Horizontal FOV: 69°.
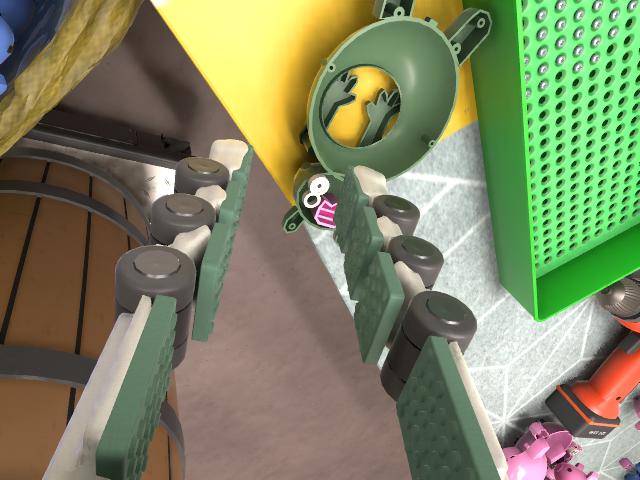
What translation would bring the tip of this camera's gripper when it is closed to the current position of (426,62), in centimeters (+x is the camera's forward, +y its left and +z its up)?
(9.1, -6.2, 8.1)

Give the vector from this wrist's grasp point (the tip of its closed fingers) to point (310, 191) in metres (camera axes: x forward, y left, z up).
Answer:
(0.091, -0.003, 0.015)

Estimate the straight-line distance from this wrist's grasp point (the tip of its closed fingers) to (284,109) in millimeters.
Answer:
114

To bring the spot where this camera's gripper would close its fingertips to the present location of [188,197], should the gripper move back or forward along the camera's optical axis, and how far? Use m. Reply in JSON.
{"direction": "back", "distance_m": 0.035}

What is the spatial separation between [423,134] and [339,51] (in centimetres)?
7.5

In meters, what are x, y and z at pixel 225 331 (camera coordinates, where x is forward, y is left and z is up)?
(1.261, 0.254, -0.246)

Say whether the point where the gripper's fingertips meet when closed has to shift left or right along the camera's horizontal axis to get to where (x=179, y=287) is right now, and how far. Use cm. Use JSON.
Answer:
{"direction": "left", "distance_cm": 1.8}

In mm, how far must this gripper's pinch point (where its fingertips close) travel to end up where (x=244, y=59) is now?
112

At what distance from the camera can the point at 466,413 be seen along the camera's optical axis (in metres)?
0.08

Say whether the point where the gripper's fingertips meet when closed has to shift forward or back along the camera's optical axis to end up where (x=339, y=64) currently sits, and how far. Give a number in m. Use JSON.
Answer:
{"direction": "forward", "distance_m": 0.083}

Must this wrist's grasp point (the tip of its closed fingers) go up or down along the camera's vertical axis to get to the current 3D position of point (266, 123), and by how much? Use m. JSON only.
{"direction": "up", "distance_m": 0.052}

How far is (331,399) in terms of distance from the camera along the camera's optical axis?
1604mm

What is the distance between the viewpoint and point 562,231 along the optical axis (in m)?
0.37

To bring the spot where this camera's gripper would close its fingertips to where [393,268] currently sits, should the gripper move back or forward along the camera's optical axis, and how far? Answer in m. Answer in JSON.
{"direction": "back", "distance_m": 0.037}

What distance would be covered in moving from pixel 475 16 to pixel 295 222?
0.14 m

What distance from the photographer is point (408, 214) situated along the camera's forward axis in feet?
0.45

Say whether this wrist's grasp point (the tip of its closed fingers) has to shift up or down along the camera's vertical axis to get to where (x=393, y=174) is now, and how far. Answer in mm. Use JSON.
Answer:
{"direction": "up", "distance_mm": 26}

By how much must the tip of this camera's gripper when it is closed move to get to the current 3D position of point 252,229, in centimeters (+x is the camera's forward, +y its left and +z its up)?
(95.7, 15.1, 1.5)

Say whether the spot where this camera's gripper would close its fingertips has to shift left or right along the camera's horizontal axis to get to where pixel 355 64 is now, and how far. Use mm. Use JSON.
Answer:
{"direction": "right", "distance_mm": 26}

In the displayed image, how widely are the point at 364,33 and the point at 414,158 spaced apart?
0.236 feet
